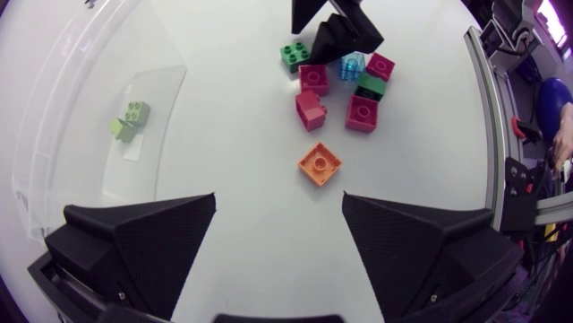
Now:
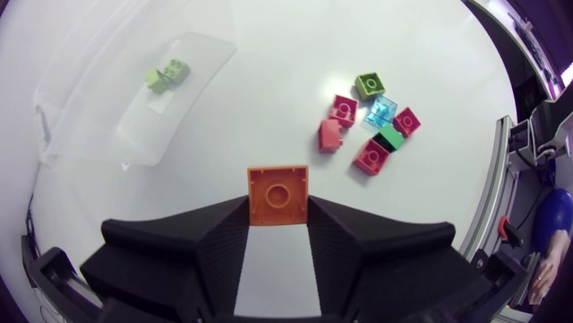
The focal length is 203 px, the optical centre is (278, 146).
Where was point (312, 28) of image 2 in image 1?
[251, 20]
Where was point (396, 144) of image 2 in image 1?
[380, 90]
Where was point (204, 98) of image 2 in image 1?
[173, 127]
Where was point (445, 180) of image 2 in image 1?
[443, 105]
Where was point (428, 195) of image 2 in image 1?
[434, 126]
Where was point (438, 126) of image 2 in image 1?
[412, 59]
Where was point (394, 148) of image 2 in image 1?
[380, 94]
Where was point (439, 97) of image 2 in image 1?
[399, 33]
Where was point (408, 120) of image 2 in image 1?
[381, 64]
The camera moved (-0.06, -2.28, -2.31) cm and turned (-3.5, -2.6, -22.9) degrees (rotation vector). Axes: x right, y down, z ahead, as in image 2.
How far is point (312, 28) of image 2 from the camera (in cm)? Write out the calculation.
In image 1: (251, 20)
Lens distortion: too large to triangulate
Depth ≈ 29.6 cm
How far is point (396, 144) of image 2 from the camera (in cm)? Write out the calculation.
In image 1: (380, 90)
Lens distortion: too large to triangulate
Depth ≈ 20.9 cm
